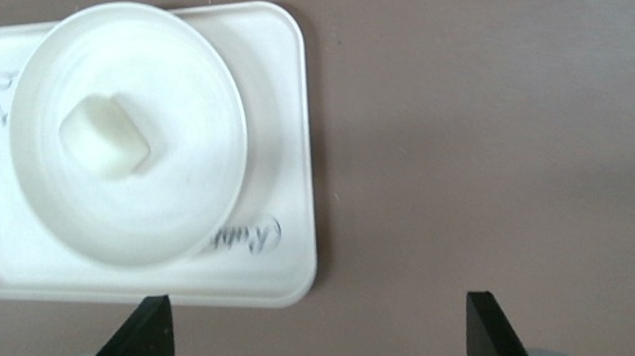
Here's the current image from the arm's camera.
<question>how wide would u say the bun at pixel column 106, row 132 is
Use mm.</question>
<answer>I'd say 61 millimetres.</answer>
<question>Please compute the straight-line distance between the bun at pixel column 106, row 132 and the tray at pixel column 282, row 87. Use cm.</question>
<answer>That's roughly 13.0 centimetres.</answer>
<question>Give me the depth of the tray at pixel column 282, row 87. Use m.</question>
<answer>Somewhere near 0.357 metres.</answer>
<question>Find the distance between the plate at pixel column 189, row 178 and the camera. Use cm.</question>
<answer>Approximately 37.3 centimetres.</answer>
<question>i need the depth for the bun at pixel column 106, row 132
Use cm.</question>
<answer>35.5 centimetres or so.</answer>
